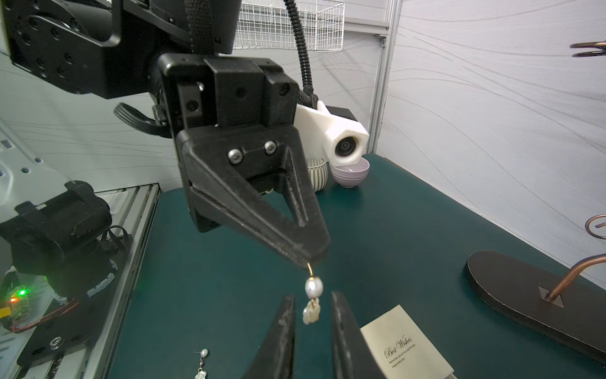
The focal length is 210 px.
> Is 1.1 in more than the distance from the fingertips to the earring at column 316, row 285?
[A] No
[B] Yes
B
